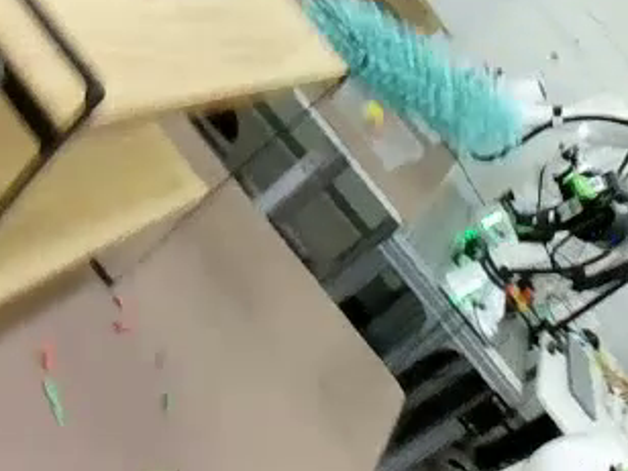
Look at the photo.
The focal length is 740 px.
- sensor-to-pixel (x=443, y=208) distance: 2.43 m.
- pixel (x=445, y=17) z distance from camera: 3.37 m.
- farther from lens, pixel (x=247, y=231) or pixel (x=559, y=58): Pixel (x=559, y=58).
